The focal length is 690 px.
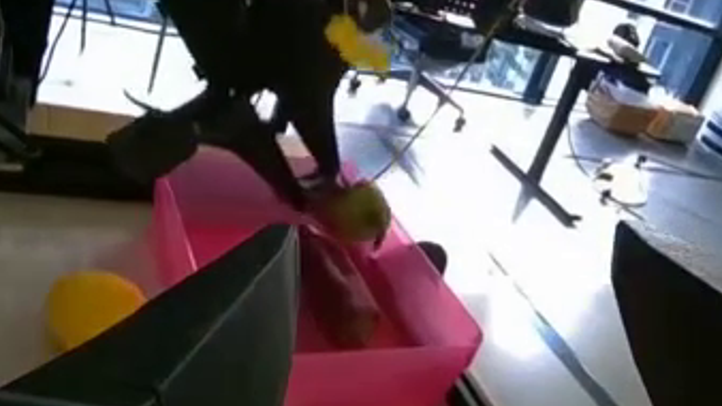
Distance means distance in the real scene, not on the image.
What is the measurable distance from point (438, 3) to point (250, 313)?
2.40 meters

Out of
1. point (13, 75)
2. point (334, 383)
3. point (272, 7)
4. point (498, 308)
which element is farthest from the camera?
point (498, 308)

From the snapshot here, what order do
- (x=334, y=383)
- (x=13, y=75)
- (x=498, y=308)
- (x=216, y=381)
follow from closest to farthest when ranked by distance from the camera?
(x=216, y=381) → (x=334, y=383) → (x=13, y=75) → (x=498, y=308)

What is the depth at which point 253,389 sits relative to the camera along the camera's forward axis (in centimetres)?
8.4

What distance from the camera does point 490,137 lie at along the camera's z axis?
3.75m

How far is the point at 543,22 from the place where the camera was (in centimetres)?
305.3

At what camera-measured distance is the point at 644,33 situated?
4.64 metres

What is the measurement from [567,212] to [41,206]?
2962mm

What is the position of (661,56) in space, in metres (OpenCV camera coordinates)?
(2.174, -1.056, 4.808)

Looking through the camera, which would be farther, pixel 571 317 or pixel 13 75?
pixel 571 317

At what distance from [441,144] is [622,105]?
5.681 ft

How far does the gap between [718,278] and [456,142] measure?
3.74m

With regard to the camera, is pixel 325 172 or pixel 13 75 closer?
pixel 325 172

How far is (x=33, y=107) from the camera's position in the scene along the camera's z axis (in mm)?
694

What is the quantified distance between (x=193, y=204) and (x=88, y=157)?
4.65 inches

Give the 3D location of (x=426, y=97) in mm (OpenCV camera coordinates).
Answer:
(381, -615, 3960)

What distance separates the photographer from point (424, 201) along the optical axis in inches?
116.70

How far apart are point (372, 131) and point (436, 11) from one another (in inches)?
48.51

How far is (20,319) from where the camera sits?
460 mm

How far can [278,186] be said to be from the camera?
0.42m

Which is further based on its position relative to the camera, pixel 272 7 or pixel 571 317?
pixel 571 317

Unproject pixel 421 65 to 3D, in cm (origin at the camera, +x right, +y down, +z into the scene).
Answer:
(33.6, -75.5, 372.3)

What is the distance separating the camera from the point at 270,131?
0.40 m
